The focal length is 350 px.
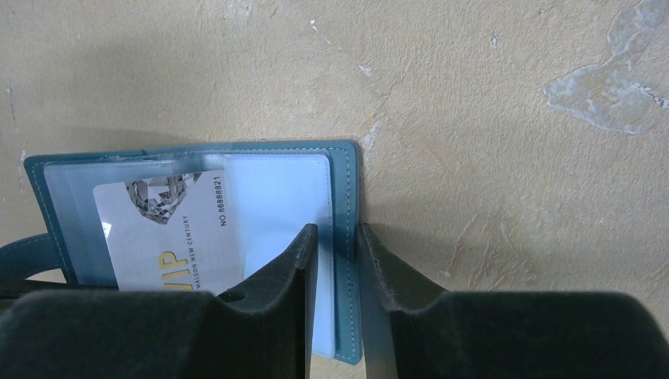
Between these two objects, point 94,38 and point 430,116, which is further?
point 94,38

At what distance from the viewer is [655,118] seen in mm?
109

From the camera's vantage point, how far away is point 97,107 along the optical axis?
178 millimetres

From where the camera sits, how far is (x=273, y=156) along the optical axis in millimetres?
150

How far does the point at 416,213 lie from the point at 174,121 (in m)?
0.12

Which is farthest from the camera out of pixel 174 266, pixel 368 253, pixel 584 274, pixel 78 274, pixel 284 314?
pixel 78 274

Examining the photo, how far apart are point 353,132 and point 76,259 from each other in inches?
6.12

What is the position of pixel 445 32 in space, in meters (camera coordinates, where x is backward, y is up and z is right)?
(-0.121, 0.055, 0.039)

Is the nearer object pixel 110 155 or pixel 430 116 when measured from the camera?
pixel 430 116

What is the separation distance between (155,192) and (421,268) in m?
0.12

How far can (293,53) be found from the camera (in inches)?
5.50

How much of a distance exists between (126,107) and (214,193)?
66mm

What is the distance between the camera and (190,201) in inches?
6.11

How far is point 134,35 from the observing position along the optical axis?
0.16 m

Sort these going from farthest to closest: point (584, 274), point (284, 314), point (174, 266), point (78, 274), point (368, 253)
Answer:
1. point (78, 274)
2. point (174, 266)
3. point (584, 274)
4. point (368, 253)
5. point (284, 314)

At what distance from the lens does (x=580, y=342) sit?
0.03 metres

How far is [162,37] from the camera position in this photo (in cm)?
15.6

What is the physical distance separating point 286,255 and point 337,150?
5.5 cm

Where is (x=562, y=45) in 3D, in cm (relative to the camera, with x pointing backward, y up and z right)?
(-11.2, 4.7, 7.5)

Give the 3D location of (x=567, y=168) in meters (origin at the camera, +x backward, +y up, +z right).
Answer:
(-0.121, 0.008, 0.083)

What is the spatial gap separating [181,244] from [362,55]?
0.371 ft

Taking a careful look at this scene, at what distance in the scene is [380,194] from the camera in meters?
0.14

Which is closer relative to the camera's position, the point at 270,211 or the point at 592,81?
the point at 592,81
